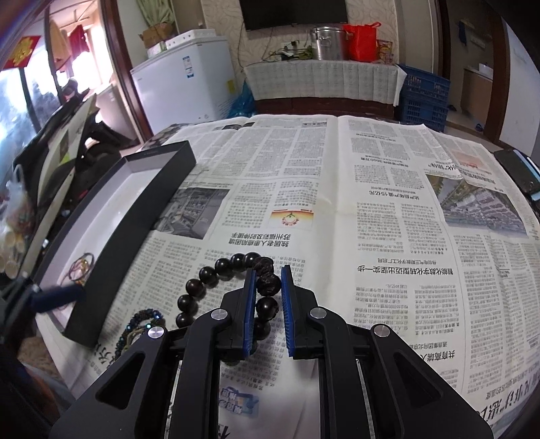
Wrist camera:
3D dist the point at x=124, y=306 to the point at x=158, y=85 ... 1908 millimetres
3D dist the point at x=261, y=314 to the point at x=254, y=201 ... 130 millimetres
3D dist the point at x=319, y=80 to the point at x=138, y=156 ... 1429 millimetres
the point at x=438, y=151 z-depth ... 241 millimetres
